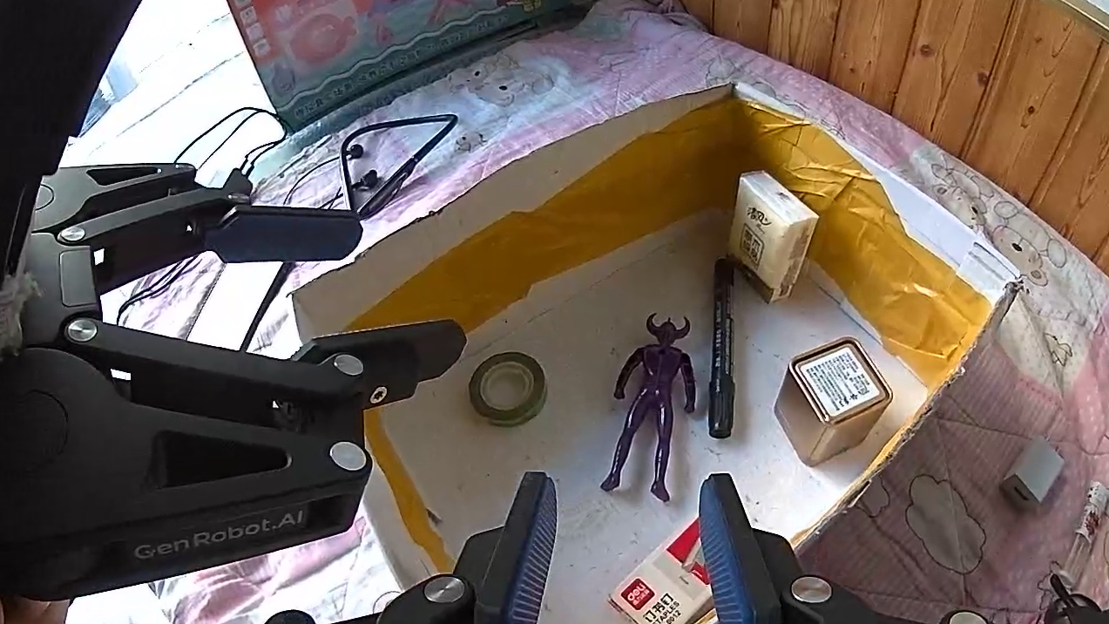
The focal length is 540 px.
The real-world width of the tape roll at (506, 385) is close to 48 millimeters.
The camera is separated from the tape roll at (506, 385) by 327 millimeters.
